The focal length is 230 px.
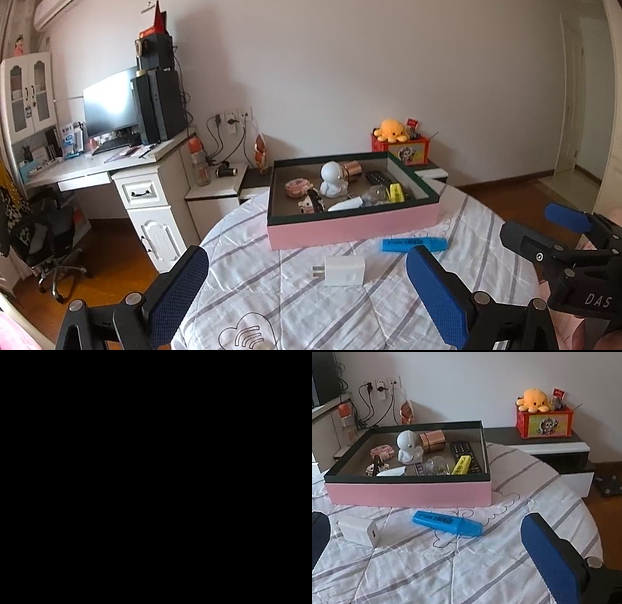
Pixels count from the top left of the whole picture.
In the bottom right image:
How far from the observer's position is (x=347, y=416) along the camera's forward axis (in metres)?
1.116

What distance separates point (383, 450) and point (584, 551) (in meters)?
0.424

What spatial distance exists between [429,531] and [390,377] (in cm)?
124.9

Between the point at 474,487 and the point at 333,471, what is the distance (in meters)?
0.248

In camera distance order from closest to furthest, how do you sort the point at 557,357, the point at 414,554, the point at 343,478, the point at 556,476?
1. the point at 414,554
2. the point at 343,478
3. the point at 556,476
4. the point at 557,357

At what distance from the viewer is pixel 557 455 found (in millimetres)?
1154

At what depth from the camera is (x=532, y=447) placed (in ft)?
3.898

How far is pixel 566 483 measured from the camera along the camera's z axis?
1.265ft

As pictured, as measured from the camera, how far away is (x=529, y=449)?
1166mm

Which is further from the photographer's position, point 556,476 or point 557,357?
point 557,357

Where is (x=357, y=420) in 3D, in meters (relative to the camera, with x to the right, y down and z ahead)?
(-0.726, -0.376, 1.367)

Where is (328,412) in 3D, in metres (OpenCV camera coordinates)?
(-0.772, -0.362, 1.078)

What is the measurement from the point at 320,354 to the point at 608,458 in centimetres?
213.7

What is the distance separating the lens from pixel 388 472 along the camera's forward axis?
0.345m

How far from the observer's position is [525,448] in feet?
3.885

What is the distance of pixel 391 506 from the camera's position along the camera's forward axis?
0.352m

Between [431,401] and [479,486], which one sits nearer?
[479,486]
